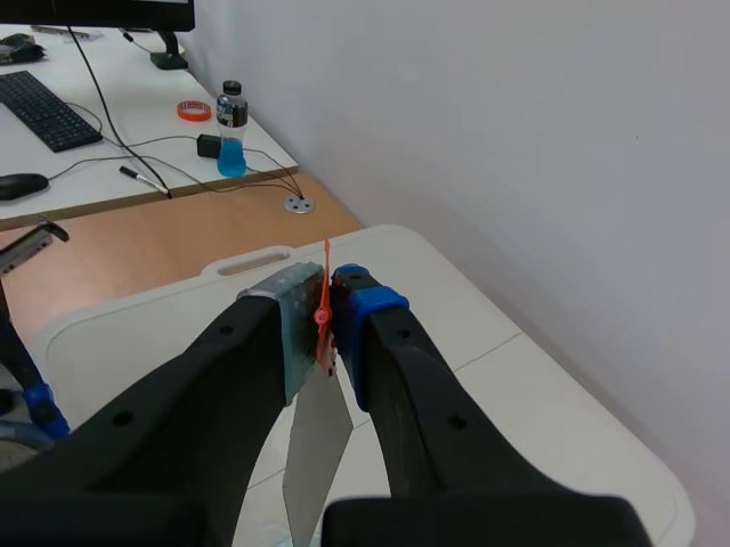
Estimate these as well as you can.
How much further away from here is the spot at (237, 184) than the orange handle @ (324, 311)?
96.5 cm
Tell me which of the spot at (118, 70) and the spot at (635, 410) is more distant from the lens.
the spot at (118, 70)
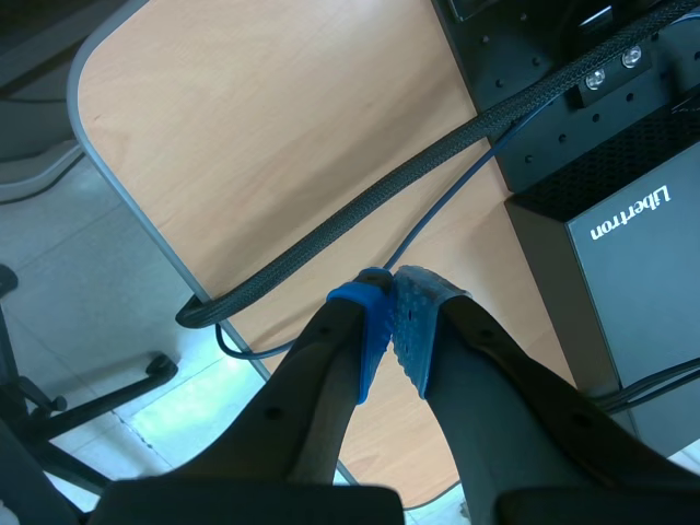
How much further away from here is the spot at (48, 313) than the spot at (290, 46)?
76.9 cm
Tell me which of the spot at (473, 218) and the spot at (90, 242) is more distant from the lens.
the spot at (90, 242)
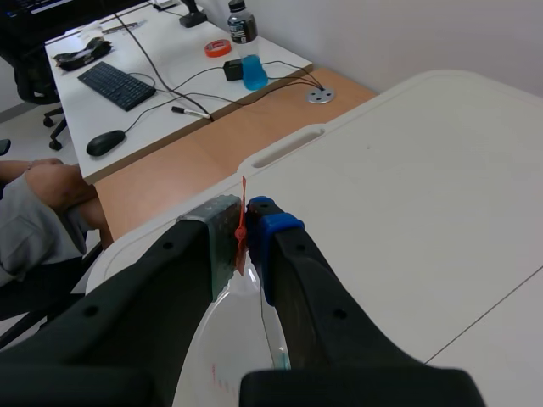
How much further away from here is the white folding table @ (424, 169) than the thin orange handle @ (242, 225)?
23.5 cm
Tell me which of the spot at (316, 114) and the spot at (517, 323) is more distant from the lens.
the spot at (316, 114)
